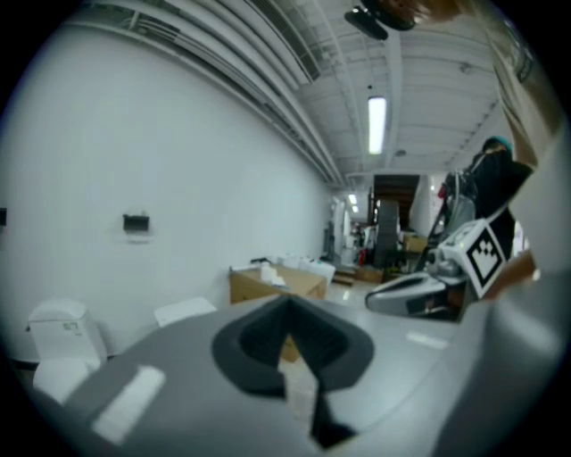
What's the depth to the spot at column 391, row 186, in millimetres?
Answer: around 3060 mm
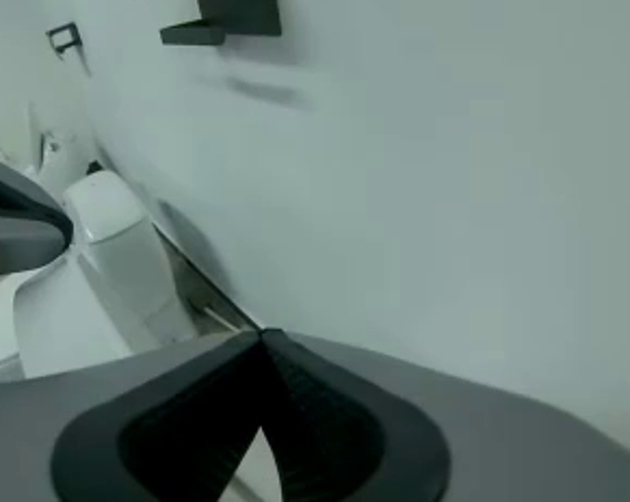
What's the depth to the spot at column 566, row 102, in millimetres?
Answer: around 195 mm
